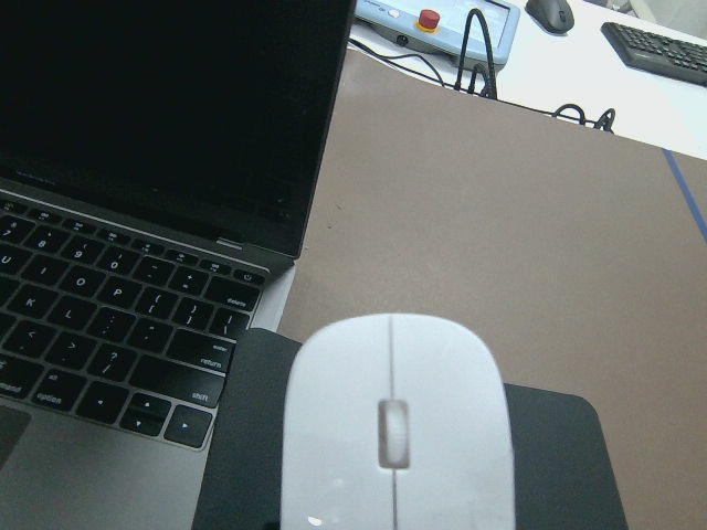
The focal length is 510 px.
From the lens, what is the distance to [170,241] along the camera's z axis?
11.25 inches

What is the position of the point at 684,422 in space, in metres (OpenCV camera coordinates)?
(0.200, 0.094, 0.308)

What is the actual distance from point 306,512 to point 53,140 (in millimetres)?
232

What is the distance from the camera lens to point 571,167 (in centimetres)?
45.8

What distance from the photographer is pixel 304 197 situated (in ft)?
0.82

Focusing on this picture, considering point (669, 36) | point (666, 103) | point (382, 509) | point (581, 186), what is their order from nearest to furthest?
point (382, 509) → point (581, 186) → point (666, 103) → point (669, 36)

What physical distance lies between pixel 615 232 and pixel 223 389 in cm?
33.3

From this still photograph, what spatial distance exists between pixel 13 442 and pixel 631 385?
0.33 meters

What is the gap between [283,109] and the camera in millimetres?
208

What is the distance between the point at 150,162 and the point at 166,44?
0.242ft

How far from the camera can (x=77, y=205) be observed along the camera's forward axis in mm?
284

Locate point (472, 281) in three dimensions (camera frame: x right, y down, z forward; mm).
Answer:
(78, 9, 338)

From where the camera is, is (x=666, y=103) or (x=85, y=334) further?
(x=666, y=103)

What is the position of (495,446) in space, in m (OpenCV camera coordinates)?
(0.031, 0.039, 0.110)

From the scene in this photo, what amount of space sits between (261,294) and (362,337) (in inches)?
6.71

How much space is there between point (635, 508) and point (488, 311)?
129 mm

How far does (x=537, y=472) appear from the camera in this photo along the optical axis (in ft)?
0.86

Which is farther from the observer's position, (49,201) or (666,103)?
(666,103)

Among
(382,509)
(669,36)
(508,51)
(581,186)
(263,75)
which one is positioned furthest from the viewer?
(669,36)

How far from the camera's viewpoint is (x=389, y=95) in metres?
0.45

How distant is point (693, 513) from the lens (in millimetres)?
270

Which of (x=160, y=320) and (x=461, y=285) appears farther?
(x=461, y=285)

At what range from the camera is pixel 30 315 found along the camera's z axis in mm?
238
